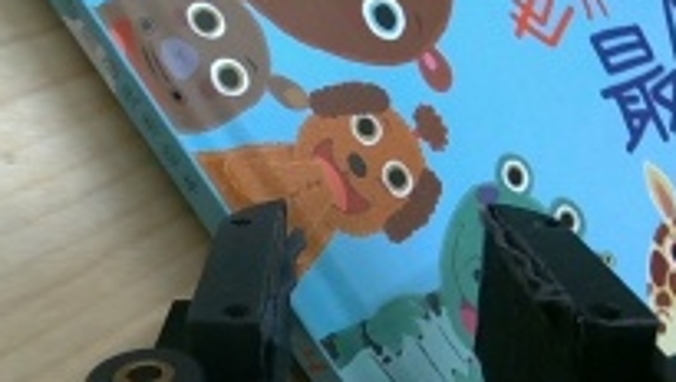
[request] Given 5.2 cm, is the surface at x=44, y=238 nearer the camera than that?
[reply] No.
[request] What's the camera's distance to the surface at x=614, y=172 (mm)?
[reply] 160 mm from the camera.
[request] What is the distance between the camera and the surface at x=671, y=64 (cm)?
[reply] Looks like 17.7 cm.
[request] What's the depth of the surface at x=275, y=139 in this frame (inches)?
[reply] It's 4.5 in away.
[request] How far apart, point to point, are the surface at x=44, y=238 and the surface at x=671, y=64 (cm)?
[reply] It's about 14.7 cm.
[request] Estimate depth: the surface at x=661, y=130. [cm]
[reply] 17.0 cm from the camera.
